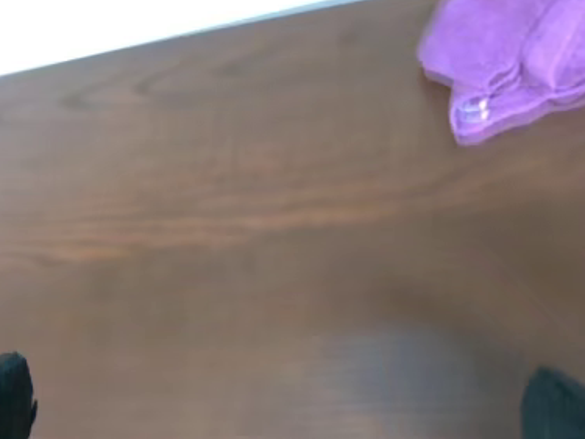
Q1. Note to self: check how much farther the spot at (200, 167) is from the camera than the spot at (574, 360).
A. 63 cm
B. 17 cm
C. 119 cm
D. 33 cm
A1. B. 17 cm

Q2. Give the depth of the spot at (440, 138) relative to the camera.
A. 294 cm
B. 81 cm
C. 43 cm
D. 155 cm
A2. C. 43 cm

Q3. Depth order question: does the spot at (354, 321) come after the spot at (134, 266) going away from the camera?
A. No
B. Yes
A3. A. No

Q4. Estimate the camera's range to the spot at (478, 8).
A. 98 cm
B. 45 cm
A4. B. 45 cm

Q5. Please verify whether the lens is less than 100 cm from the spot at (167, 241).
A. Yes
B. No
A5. A. Yes

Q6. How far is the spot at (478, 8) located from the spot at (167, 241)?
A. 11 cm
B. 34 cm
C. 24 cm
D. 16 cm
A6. B. 34 cm

